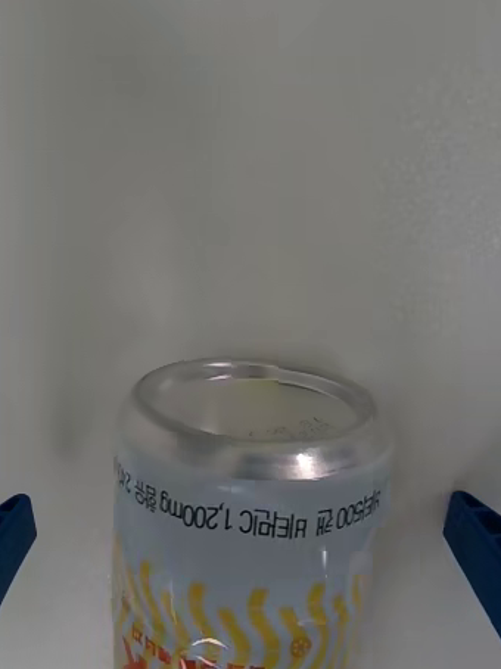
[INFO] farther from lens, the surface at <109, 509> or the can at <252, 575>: The surface at <109, 509>.
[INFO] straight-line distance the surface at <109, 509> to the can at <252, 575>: 66 millimetres.
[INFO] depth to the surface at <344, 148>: 121 millimetres.
